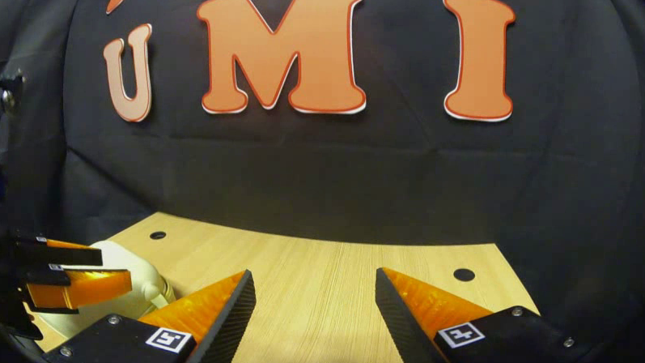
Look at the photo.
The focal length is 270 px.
> Using depth, how far is point column 494, row 227 from point column 366, row 40? (in centimetres)
Roughly 60 cm.
> What depth would a depth sensor at the camera report for point column 405, row 44? (in centimetres)
Roughly 40 cm.
> camera to point column 366, row 40 distance pls
(in centimetres)
Roughly 41 cm.
> camera to point column 494, row 227 distance pls
(in centimetres)
Roughly 58 cm.
> From where the camera stands, is point column 311, row 127 or point column 294, row 58 closer?
Point column 294, row 58.
